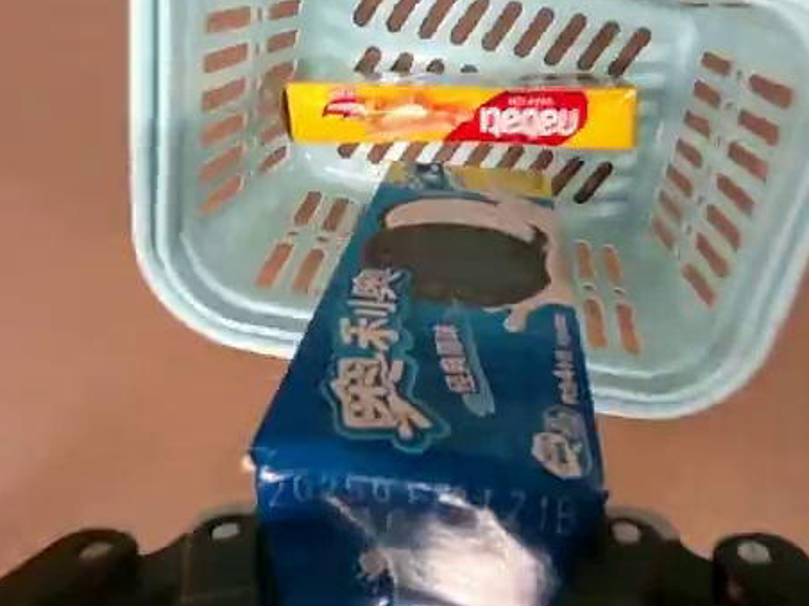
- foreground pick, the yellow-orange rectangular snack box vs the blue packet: the blue packet
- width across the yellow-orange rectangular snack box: 3.1 cm
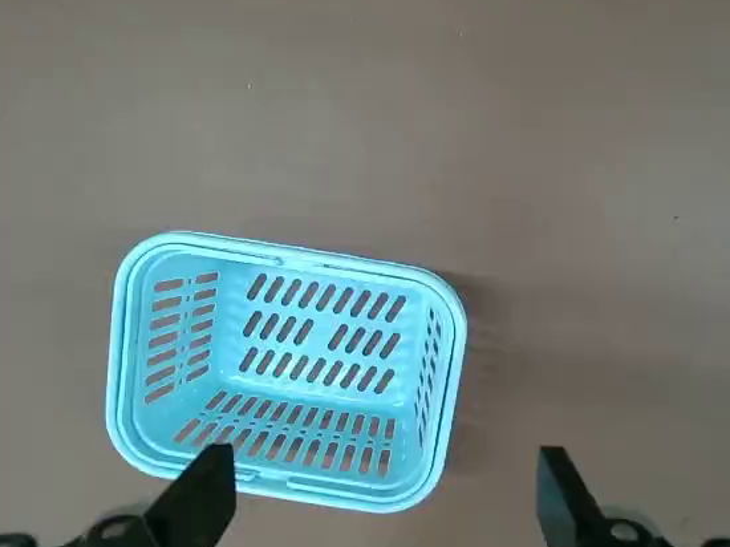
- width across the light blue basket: 32.0 cm
